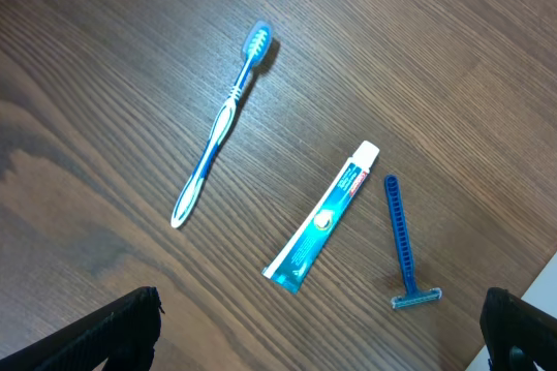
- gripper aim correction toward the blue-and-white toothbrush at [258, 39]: left 5.2 cm, then up 5.9 cm
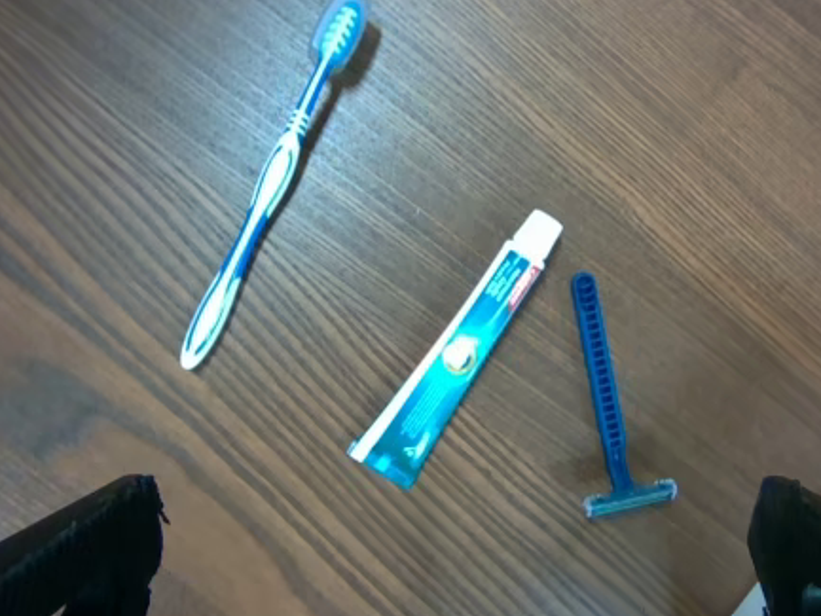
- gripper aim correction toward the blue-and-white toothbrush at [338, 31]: left 5.4 cm, then up 5.5 cm
